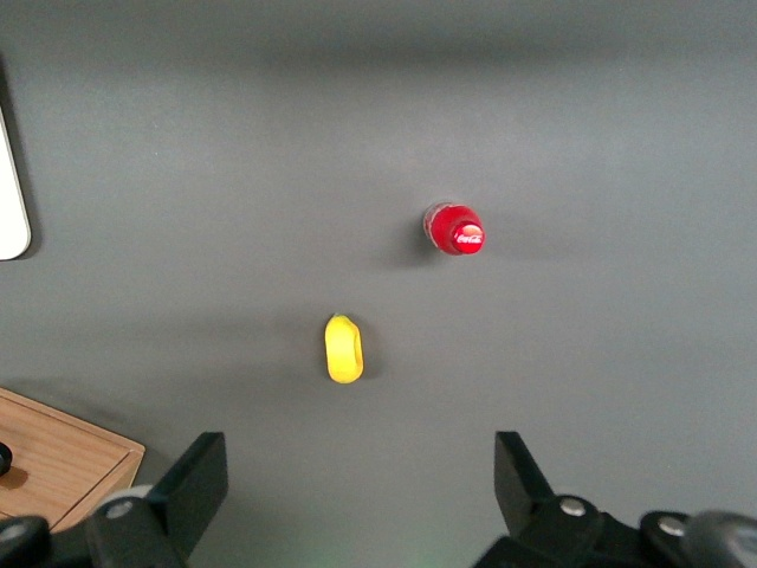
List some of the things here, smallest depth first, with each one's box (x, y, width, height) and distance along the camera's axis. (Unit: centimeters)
1. red Coca-Cola bottle: [423, 202, 62, 54]; 45.0 cm
2. yellow plastic object: [325, 314, 38, 69]; 55.2 cm

